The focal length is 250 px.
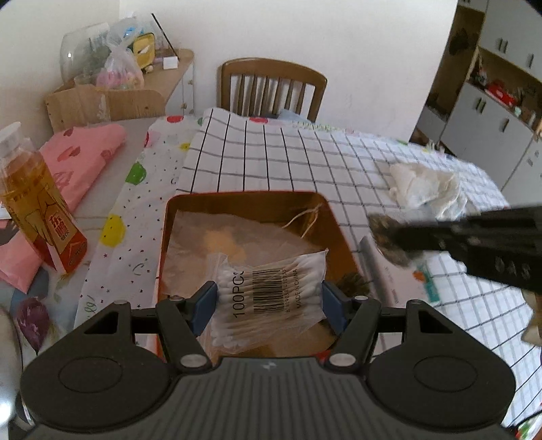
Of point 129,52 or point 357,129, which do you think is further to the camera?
point 357,129

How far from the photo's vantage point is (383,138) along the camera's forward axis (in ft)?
1.901

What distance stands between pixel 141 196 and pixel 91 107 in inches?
13.20

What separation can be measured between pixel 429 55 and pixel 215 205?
4.768 feet

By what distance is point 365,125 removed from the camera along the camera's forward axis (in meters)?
1.277

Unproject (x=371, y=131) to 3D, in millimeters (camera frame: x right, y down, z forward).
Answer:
(597, -547, 1315)

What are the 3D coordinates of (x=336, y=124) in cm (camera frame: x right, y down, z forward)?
(37.0, -54.9, 126.2)

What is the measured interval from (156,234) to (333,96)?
1.169 meters

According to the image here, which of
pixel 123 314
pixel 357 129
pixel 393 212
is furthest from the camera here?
pixel 357 129

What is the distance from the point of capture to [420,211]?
0.409 metres

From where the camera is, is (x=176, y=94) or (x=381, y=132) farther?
(x=381, y=132)

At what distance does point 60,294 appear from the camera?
22.0 centimetres

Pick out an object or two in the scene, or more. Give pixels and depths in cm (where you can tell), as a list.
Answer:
- small clear packet (386,237)
- red tin (247,196): 28.7 cm
- oil bottle (37,210)
- translucent pouch (230,237): 26.4 cm
- wooden chair (271,88): 103.0 cm
- folded pink cloth (85,156): 35.6 cm

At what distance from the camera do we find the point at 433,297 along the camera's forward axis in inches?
10.32

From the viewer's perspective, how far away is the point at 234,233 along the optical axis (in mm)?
268

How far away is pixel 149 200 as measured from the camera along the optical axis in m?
0.337

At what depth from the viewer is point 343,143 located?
522 millimetres

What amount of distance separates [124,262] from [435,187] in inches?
20.14
